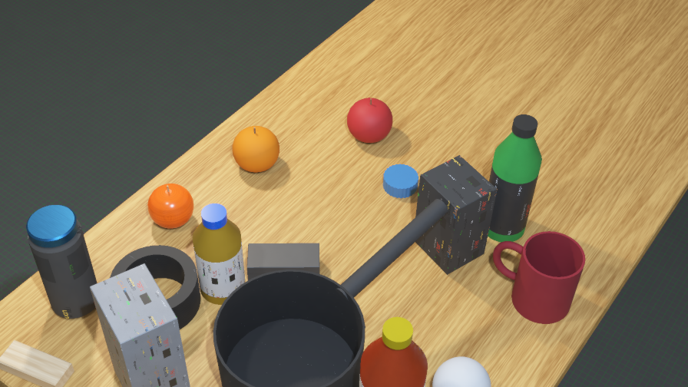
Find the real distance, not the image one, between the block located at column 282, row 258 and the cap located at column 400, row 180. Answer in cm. 22.2 cm
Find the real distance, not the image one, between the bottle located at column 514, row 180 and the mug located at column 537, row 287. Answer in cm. 14.1 cm
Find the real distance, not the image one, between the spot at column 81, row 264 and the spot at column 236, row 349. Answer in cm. 21.1 cm
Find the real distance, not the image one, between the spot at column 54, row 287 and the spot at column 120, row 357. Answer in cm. 17.7 cm
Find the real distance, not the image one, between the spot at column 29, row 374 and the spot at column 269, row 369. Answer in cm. 27.8 cm
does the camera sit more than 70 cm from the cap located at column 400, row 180 yep
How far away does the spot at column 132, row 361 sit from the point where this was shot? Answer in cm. 95.5 cm
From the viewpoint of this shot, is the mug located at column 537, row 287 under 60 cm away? nope
